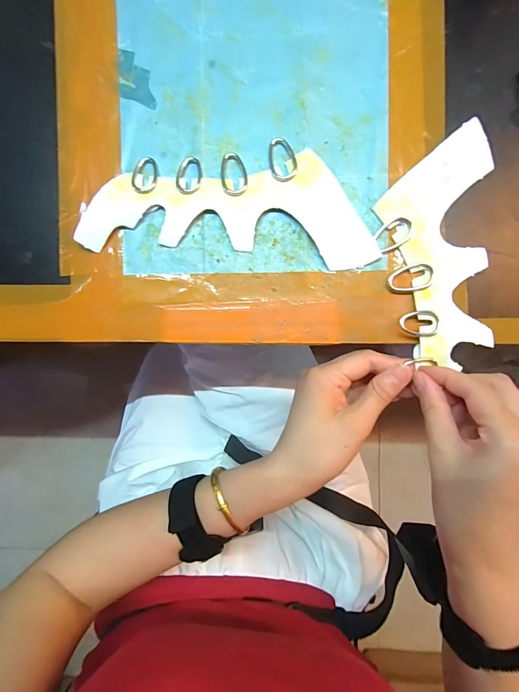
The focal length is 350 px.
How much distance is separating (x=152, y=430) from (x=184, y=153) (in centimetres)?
31.7

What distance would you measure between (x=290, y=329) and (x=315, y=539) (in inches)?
9.81

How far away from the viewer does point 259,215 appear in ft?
0.864

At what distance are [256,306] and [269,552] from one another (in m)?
0.251

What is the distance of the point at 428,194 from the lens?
0.256 meters

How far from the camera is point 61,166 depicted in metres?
0.275

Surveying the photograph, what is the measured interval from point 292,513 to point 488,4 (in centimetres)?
48.3

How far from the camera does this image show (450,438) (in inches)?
8.90

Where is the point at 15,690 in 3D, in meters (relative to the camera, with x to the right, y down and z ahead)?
(-0.142, 0.201, 0.204)

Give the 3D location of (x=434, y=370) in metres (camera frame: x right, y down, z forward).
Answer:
(0.122, 0.017, 0.244)

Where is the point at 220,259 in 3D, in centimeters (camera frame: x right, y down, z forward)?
(-3.0, -6.6, 26.8)

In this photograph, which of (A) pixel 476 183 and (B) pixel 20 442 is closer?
(A) pixel 476 183

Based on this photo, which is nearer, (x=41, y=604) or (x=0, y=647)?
(x=0, y=647)

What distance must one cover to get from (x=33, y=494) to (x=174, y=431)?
3.113 ft

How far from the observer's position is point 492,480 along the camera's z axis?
19.7cm

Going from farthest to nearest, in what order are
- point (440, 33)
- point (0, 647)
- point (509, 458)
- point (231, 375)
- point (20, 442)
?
point (20, 442)
point (231, 375)
point (440, 33)
point (0, 647)
point (509, 458)

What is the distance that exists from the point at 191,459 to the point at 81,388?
0.734m

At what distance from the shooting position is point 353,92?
26.4 cm

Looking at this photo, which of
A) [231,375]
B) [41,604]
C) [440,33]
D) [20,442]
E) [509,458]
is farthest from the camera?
[20,442]

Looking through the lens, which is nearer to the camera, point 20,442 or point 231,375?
point 231,375

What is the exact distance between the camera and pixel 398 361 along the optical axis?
0.833ft

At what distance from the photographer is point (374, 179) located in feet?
0.863

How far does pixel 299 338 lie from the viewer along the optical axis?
26.6 cm
